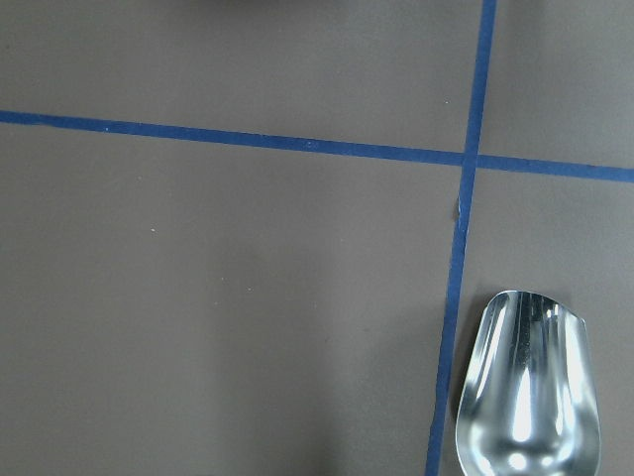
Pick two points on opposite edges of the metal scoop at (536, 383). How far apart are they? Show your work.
Real size ≈ 8.9 cm
Edge pixels: (465, 383), (592, 383)
Apparent size = 592 - 465 = 127 px
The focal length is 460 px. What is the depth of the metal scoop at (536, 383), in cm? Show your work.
Distance = focal length · real size / apparent size = 460 · 8.9 / 127 = 32.2 cm
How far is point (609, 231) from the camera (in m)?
0.34
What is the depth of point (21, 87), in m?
0.37
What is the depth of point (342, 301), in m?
0.35
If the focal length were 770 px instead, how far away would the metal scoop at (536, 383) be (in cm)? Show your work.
Distance = focal length · real size / apparent size = 770 · 8.9 / 127 = 54.0 cm
